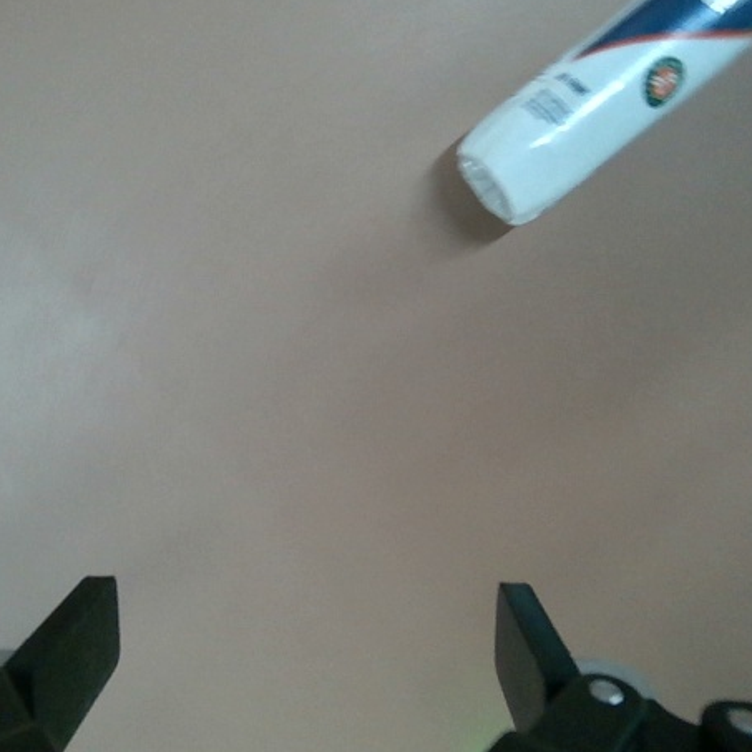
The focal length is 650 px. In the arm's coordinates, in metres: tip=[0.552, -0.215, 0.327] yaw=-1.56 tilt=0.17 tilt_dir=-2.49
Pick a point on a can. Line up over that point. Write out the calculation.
Can: at (688, 27)
Spot straight below the gripper: (288, 359)
Offset right in the image ≈ 0.250 m
Offset up in the image ≈ 0.211 m
Image right, in the arm's axes = (cos(yaw), sin(yaw)) = (cos(-1.56), sin(-1.56)) = (0.011, -1.000)
Image up, in the arm's axes = (-sin(yaw), cos(yaw)) = (1.000, 0.011)
Move = offset right * image right + offset up * image up = 0.250 * (0.011, -1.000) + 0.211 * (1.000, 0.011) = (0.214, -0.248) m
New position = tip + move = (0.552, -0.215) + (0.214, -0.248) = (0.766, -0.463) m
Distance to move = sqrt(0.214^2 + (-0.248)^2) = 0.328 m
Already lined up (within 0.02 m)? 0.328 >= 0.02, so no
